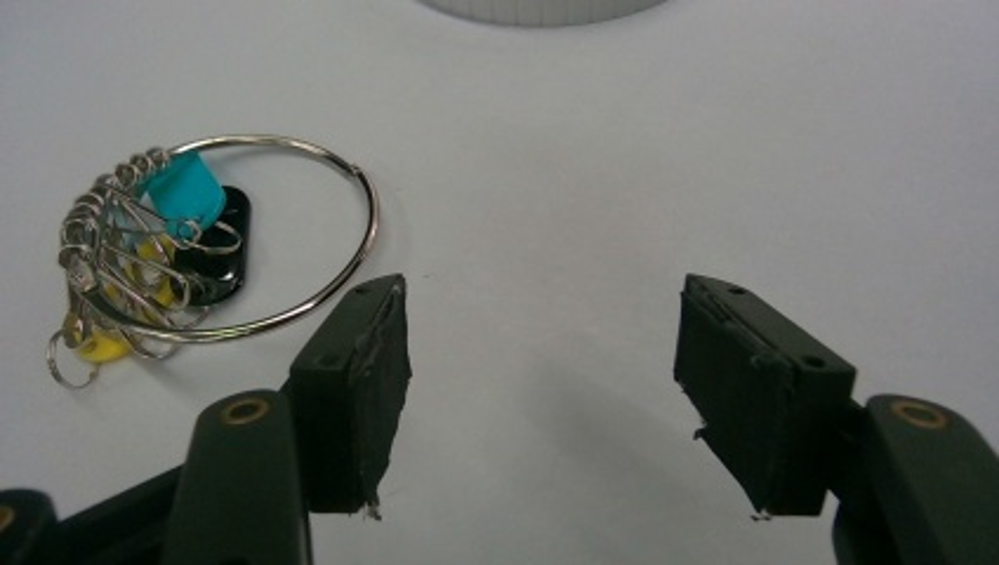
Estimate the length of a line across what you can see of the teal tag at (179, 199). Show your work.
Actual size ≈ 1.9 cm
Edges: (159, 211), (214, 180)
Apparent size = sqrt((214 - 159)^2 + (211 - 180)^2) = 63 px
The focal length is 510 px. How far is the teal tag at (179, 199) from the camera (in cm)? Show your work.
Distance = focal length * actual size / apparent size = 510 * 1.9 / 63 = 15.4 cm
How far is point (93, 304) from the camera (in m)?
0.135
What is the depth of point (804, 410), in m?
0.069
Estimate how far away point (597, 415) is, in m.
0.138
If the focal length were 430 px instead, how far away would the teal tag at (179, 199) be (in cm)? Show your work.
Distance = focal length * actual size / apparent size = 430 * 1.9 / 63 = 13.0 cm
